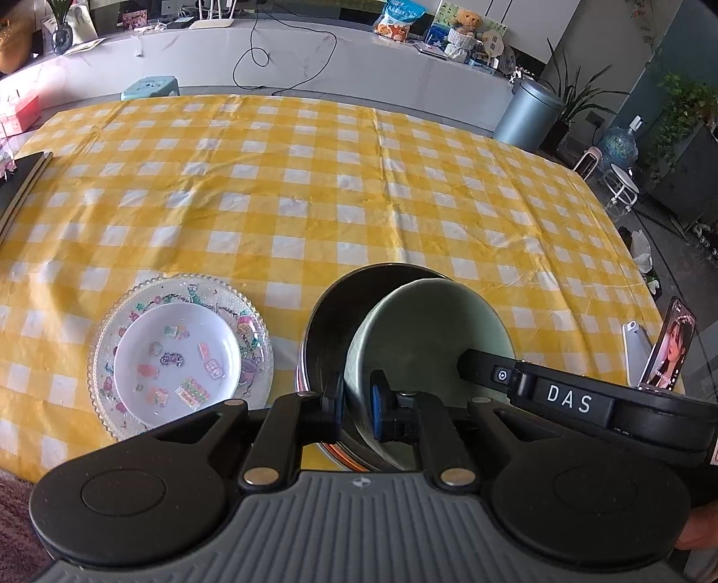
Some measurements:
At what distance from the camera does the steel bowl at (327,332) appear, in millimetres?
172 millimetres

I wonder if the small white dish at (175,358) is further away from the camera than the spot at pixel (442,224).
no

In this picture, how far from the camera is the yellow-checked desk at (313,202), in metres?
0.348 metres

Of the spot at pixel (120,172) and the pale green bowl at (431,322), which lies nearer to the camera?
the pale green bowl at (431,322)

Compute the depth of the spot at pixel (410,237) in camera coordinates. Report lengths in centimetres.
35.4 centimetres

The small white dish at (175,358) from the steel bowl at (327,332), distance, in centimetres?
12.5 centimetres

